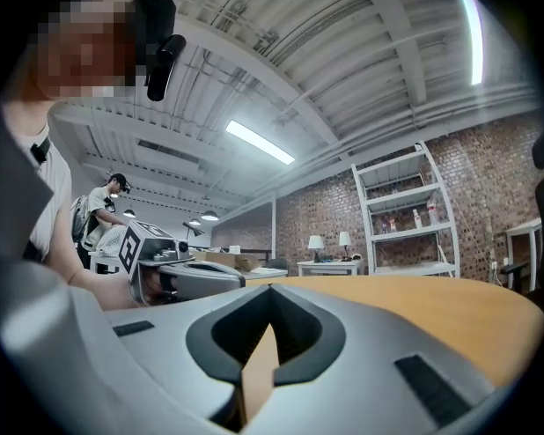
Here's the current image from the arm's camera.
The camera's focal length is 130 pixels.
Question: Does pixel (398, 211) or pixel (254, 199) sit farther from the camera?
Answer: pixel (254, 199)

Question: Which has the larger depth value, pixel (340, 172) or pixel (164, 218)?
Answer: pixel (164, 218)

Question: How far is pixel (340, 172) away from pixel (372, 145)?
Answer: about 0.80 m

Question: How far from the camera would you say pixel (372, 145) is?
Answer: about 1.88 m

